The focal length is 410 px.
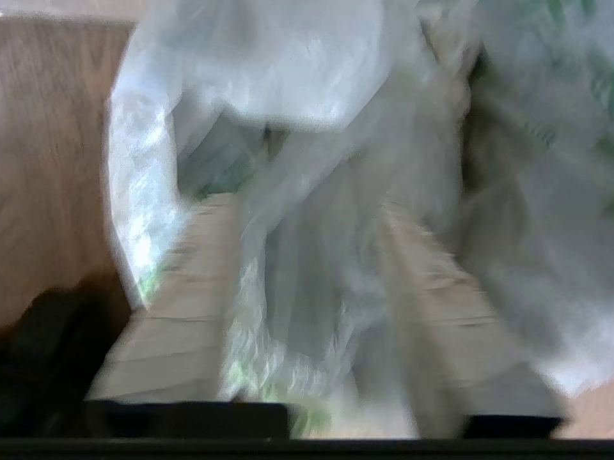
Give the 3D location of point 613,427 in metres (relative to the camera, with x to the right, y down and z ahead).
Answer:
(0.421, 0.273, 0.604)

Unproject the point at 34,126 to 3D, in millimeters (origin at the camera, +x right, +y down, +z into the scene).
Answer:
(-303, -116, 431)

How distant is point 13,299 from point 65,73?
12.82 inches

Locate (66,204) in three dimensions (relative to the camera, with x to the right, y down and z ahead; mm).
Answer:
(-290, -31, 471)

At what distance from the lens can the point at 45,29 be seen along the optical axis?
392 mm

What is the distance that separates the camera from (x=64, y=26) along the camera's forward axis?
1.282 ft

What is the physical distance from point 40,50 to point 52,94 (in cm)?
4.4

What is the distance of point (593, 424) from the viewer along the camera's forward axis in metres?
0.604

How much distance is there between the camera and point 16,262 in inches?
19.88

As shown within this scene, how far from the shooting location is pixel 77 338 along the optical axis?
45.9cm

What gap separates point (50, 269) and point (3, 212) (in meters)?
0.090

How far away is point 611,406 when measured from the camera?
1.958 feet

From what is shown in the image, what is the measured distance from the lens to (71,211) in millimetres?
475

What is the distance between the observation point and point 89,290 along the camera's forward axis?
523 millimetres

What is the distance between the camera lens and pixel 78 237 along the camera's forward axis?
0.490m
